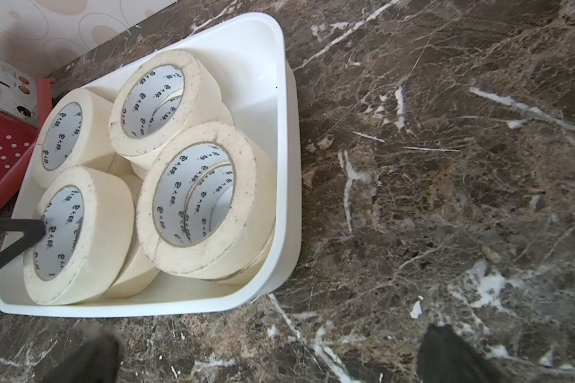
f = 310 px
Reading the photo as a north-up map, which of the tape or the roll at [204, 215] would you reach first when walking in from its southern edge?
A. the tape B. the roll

B. the roll

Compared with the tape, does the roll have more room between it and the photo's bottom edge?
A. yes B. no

B. no

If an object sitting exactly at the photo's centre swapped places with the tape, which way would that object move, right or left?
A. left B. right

A. left

